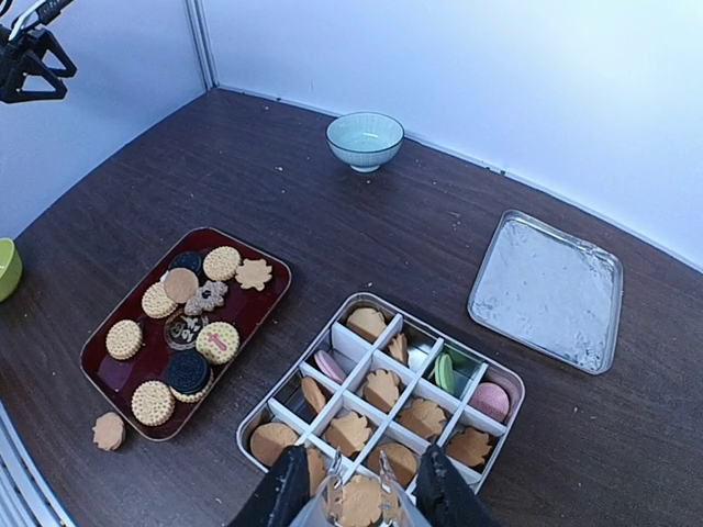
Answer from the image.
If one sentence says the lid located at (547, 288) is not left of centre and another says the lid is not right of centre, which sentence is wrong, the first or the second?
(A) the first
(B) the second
B
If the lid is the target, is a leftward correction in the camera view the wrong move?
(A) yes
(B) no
A
